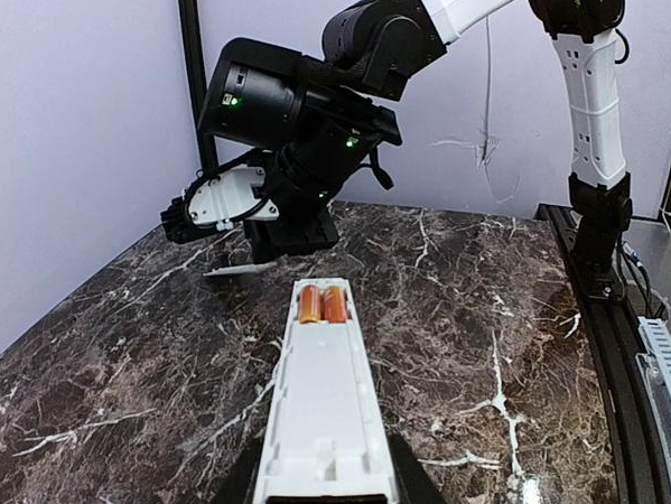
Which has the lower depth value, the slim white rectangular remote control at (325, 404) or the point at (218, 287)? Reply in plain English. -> The closer one is the slim white rectangular remote control at (325, 404).
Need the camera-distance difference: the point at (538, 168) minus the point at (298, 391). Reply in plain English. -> About 55.9 cm further away.
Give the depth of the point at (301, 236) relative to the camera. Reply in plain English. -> Roughly 32.3 cm from the viewpoint.
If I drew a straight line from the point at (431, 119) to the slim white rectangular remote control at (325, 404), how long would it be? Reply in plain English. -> Approximately 67.8 cm.
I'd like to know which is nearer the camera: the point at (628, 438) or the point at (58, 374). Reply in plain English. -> The point at (628, 438), by the look of it.
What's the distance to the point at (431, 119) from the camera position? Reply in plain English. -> Maybe 68.1 cm.
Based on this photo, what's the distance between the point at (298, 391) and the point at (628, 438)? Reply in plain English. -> approx 34.2 cm
